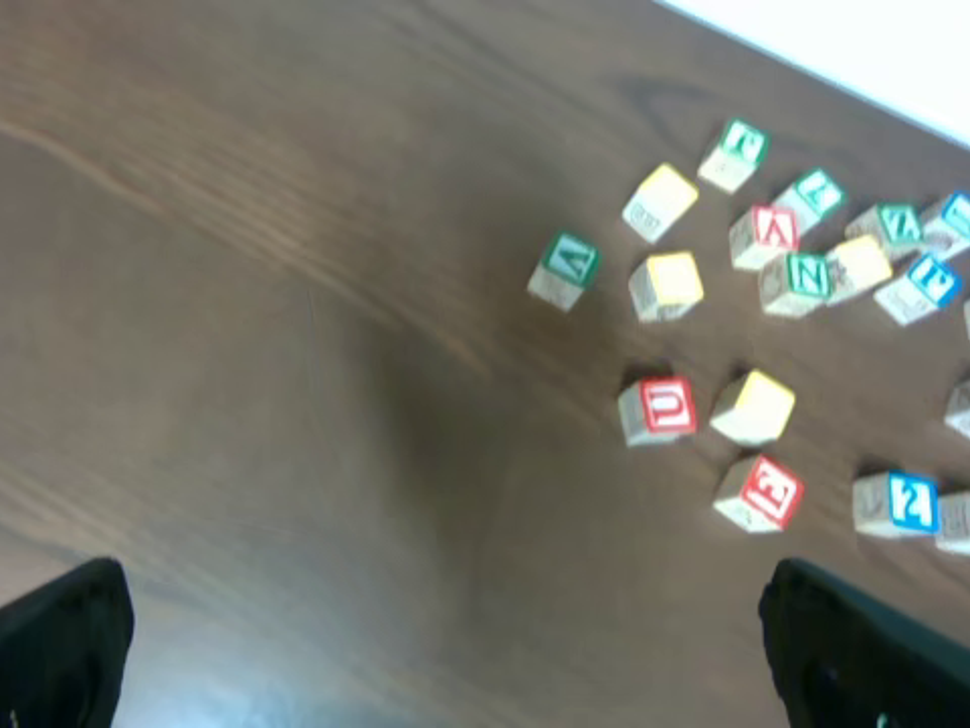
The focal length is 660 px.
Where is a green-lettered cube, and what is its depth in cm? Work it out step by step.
Pixel: (734, 158)
Edges: (714, 144), (755, 169)
Size in pixels = √((755 − 714)² + (169 − 144)²) = 48 px
Real size ≈ 3.2 cm
Depth = focal length × real size / size in pixels = 660 × 3.2 / 48 = 44.0 cm
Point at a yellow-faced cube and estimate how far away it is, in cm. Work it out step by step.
Pixel: (756, 403)
Edges: (733, 440), (773, 379)
Size in pixels = √((773 − 733)² + (440 − 379)²) = 73 px
Real size ≈ 4.2 cm
Depth = focal length × real size / size in pixels = 660 × 4.2 / 73 = 38.0 cm
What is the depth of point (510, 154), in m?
0.446
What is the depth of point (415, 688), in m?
0.333
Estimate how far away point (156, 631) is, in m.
0.326
